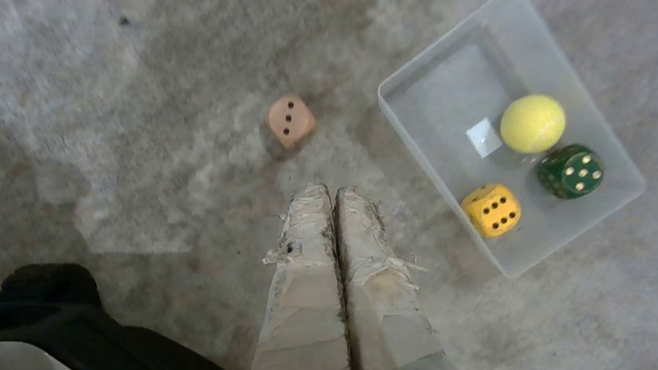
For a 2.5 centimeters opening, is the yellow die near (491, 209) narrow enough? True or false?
false
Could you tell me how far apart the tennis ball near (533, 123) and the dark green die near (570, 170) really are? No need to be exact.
Just about 7 centimeters.
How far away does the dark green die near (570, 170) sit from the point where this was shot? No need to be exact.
The depth is 45 centimeters.
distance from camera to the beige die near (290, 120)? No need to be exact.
It's roughly 46 centimeters from the lens.
